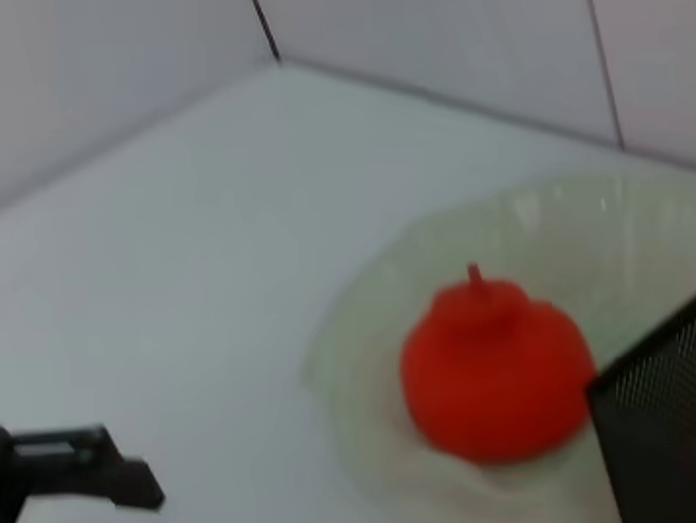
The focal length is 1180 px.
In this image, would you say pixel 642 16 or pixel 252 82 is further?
pixel 252 82

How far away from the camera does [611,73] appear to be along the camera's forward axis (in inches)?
27.06

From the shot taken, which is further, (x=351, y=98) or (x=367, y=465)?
(x=351, y=98)

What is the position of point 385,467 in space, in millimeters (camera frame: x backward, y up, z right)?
(-532, -93, 17)

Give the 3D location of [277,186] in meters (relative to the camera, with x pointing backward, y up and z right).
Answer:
(-0.830, 0.052, -0.048)

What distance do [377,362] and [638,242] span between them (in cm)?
14.5

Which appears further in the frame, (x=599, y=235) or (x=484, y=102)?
(x=484, y=102)

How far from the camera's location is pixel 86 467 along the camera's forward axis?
1.537 feet

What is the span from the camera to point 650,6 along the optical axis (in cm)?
63.0

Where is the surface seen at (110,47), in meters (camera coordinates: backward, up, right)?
(-0.961, 0.167, -0.185)

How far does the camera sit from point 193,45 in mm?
996

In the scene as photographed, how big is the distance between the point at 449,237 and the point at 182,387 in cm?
17.4

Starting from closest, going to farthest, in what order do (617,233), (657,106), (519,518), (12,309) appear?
(519,518), (617,233), (657,106), (12,309)

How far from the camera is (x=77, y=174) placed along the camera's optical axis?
37.61 inches

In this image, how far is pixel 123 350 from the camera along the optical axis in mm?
710

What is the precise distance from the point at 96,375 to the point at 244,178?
215mm

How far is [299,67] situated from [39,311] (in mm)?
332

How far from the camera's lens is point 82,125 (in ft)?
3.18

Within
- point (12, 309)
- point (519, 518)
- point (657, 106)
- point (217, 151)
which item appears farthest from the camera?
point (217, 151)

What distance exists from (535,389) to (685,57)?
0.23 metres

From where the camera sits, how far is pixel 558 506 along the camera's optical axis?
1.596ft

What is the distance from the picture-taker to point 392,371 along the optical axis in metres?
0.55

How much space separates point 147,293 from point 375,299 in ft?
0.76
